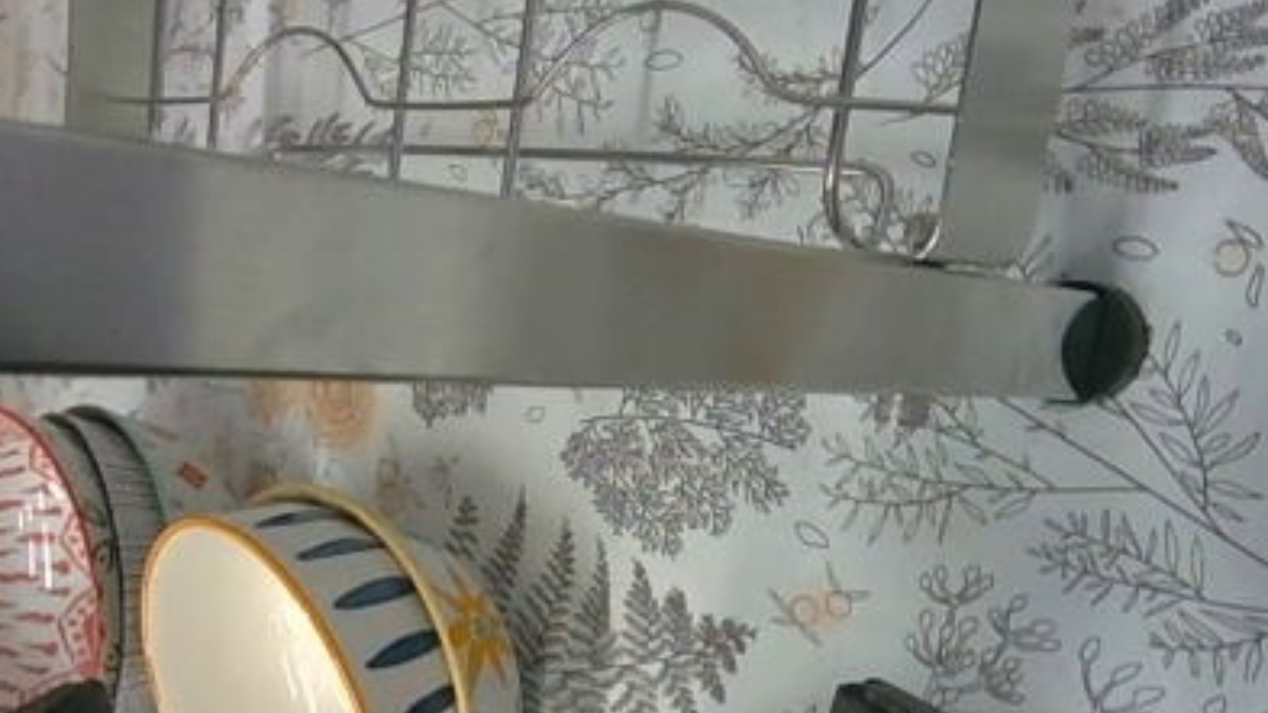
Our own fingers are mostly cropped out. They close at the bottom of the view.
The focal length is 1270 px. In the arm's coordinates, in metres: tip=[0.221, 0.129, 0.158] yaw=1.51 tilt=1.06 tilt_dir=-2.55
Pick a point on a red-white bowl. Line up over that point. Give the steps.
Red-white bowl: at (4, 582)
Going straight down, the gripper lands at: (1038, 559)
Error right in the picture: about -0.341 m
Error up in the picture: about -0.034 m
Picture right, in the arm's axes = (cos(yaw), sin(yaw)) = (cos(1.51), sin(1.51)) = (0.061, 0.998)
Picture up, in the arm's axes = (-sin(yaw), cos(yaw)) = (-0.998, 0.061)
Move = error right * picture right + error up * picture up = -0.341 * (0.061, 0.998) + (-0.034) * (-0.998, 0.061) = (0.013, -0.342) m
Target = tip + move = (0.221, 0.129) + (0.013, -0.342) = (0.234, -0.213) m
Distance to move = sqrt(0.013^2 + (-0.342)^2) = 0.342 m
Lined up before the move (within 0.02 m)? 0.342 >= 0.02, so no
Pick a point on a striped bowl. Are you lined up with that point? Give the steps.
Striped bowl: at (250, 624)
Going straight down, the gripper lands at: (1038, 559)
Error right in the picture: about -0.199 m
Error up in the picture: about -0.032 m
Picture right, in the arm's axes = (cos(yaw), sin(yaw)) = (cos(1.51), sin(1.51)) = (0.061, 0.998)
Picture up, in the arm's axes = (-sin(yaw), cos(yaw)) = (-0.998, 0.061)
Move = error right * picture right + error up * picture up = -0.199 * (0.061, 0.998) + (-0.032) * (-0.998, 0.061) = (0.020, -0.201) m
Target = tip + move = (0.221, 0.129) + (0.020, -0.201) = (0.241, -0.072) m
Distance to move = sqrt(0.020^2 + (-0.201)^2) = 0.202 m
Lined up (within 0.02 m)? 0.202 >= 0.02, so no
